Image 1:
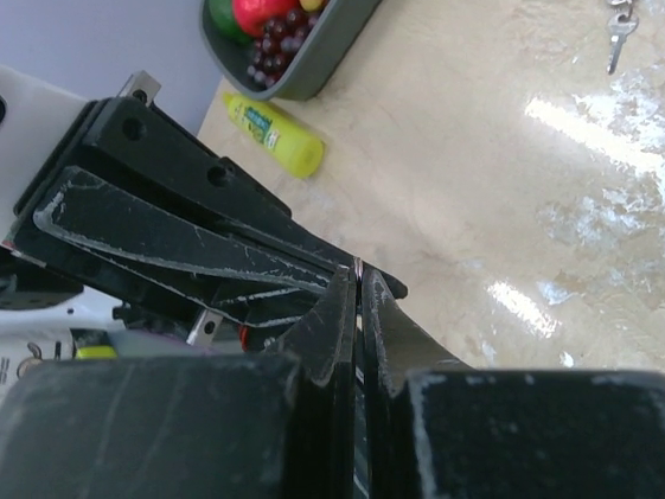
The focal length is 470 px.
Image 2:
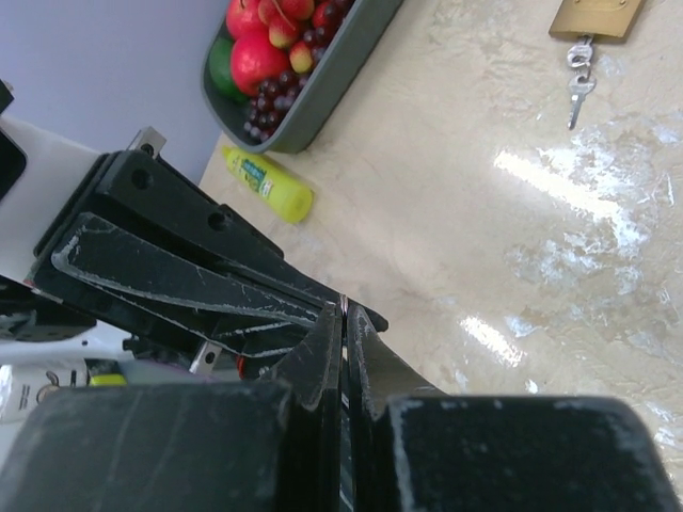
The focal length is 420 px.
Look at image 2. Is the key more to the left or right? right
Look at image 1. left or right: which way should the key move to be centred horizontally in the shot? left
